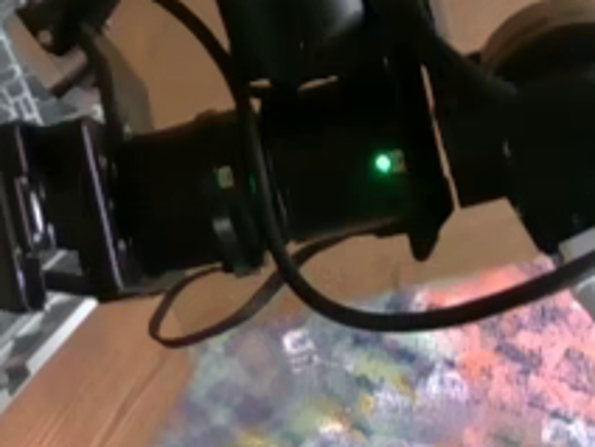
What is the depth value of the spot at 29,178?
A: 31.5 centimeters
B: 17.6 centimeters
A

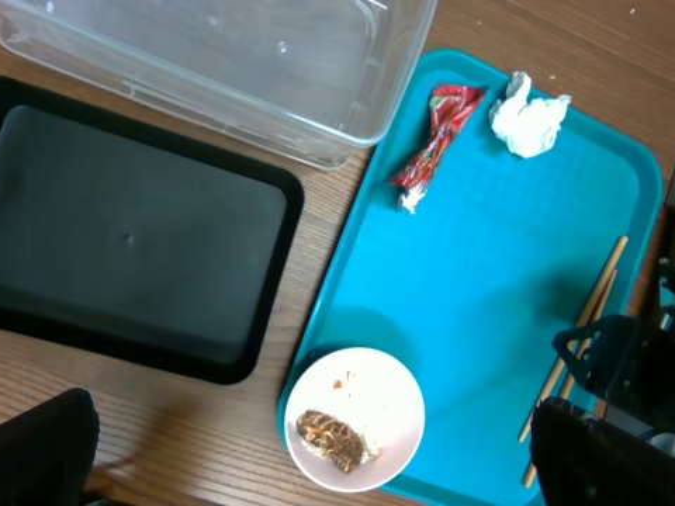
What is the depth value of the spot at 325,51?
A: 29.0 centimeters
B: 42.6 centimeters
B

